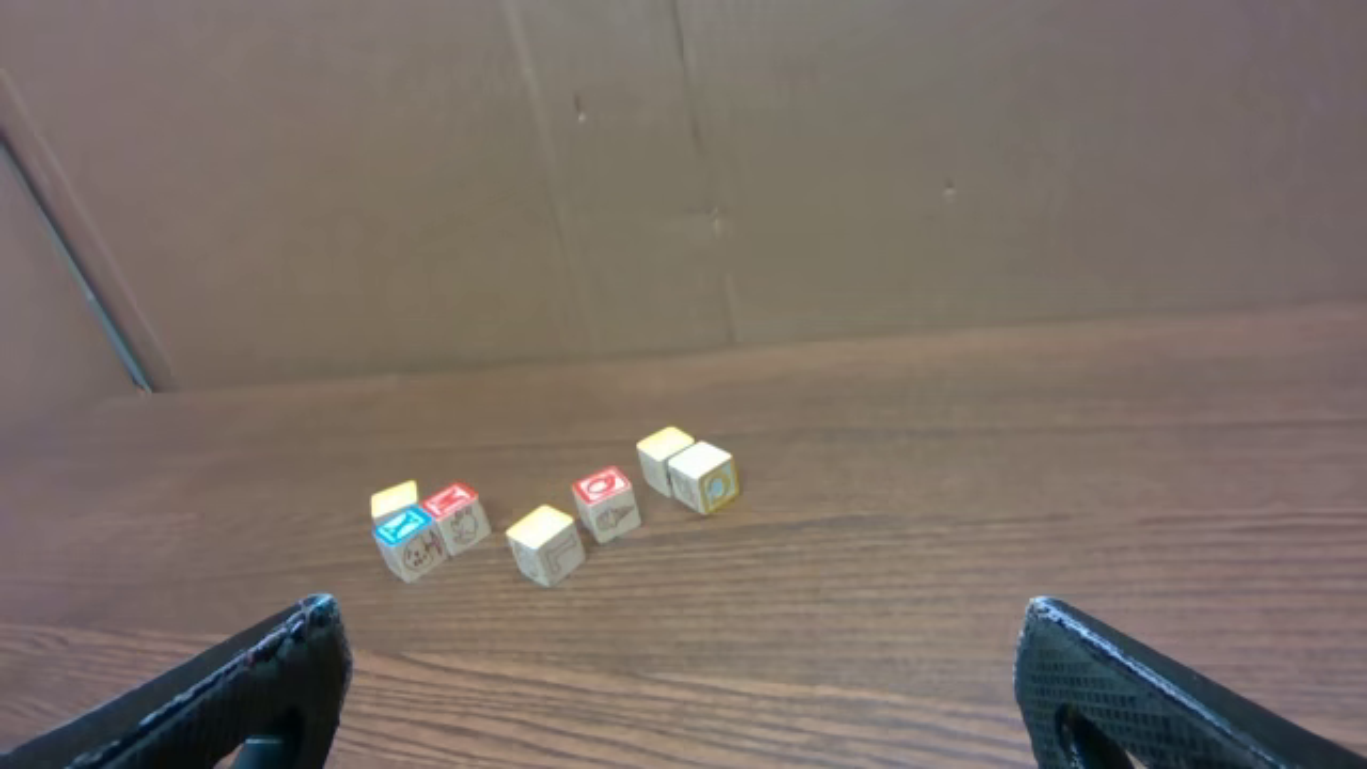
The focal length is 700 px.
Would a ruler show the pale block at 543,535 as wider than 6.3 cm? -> No
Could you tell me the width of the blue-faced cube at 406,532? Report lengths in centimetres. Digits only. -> 3
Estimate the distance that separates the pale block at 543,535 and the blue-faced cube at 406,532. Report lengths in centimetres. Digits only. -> 9
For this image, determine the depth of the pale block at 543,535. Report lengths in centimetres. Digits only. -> 39
